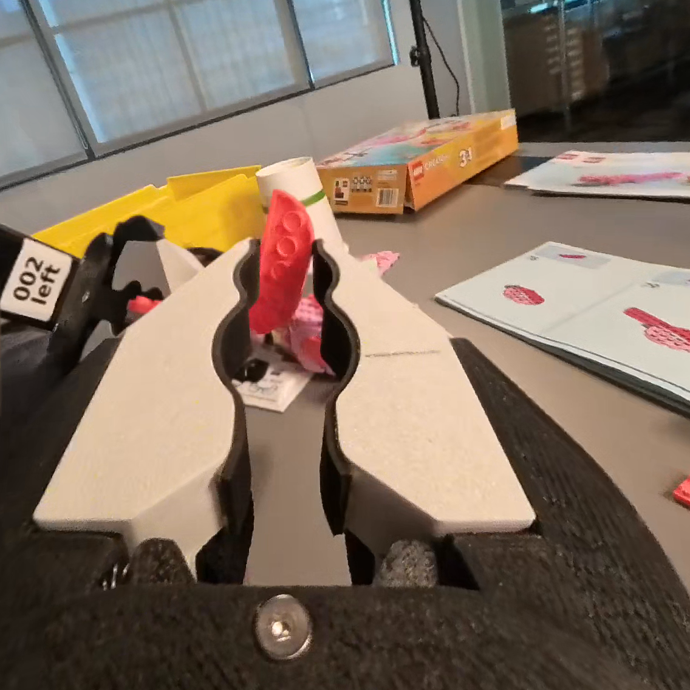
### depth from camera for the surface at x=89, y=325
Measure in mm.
232 mm.

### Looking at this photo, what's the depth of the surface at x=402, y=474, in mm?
74 mm.

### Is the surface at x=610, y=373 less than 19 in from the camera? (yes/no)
Yes.

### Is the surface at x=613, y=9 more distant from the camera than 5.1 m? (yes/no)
No.

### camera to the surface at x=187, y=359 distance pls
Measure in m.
0.088 m.

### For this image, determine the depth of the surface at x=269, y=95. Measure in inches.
120.7 in.

